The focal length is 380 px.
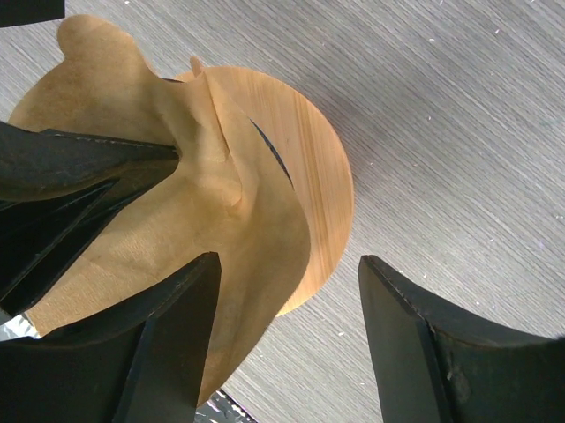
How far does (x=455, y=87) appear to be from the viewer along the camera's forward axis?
268 millimetres

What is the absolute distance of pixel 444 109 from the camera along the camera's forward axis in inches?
10.73

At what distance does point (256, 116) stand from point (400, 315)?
10.7 centimetres

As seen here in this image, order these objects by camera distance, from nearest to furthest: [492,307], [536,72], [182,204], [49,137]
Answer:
[49,137] < [182,204] < [536,72] < [492,307]

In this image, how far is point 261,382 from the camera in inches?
13.95

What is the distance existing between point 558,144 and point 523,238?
0.231 feet

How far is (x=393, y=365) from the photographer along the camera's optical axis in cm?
10.0

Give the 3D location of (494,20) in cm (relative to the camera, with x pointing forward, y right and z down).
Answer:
(25.4, 14.5, -13.0)

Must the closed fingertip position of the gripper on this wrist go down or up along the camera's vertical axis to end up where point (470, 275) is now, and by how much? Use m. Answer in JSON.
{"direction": "down", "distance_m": 0.030}

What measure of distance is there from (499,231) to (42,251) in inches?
11.22

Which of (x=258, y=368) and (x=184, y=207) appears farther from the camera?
(x=258, y=368)

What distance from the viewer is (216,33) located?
304 millimetres

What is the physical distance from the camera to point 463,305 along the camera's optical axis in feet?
0.967

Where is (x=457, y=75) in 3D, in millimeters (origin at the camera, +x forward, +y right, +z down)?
(266, 124, -97)

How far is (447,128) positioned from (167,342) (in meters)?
0.253

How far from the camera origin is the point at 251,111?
6.53 inches

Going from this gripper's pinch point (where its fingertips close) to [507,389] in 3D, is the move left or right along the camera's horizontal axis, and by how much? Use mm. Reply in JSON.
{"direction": "right", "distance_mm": 29}

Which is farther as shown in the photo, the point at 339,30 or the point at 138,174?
the point at 339,30

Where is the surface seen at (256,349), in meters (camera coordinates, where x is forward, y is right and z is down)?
(0.349, -0.024, 0.127)

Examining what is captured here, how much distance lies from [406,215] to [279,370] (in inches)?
7.16

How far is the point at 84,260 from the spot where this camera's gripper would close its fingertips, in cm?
8.5

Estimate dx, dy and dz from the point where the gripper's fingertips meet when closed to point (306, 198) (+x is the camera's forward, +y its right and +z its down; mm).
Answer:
(18, 9, -25)

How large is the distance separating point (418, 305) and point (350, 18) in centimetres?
24.9

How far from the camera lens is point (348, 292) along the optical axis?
0.317m

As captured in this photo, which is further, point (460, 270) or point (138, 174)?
point (460, 270)

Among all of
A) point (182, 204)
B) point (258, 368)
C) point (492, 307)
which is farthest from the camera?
point (258, 368)

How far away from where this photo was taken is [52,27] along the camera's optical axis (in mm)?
340
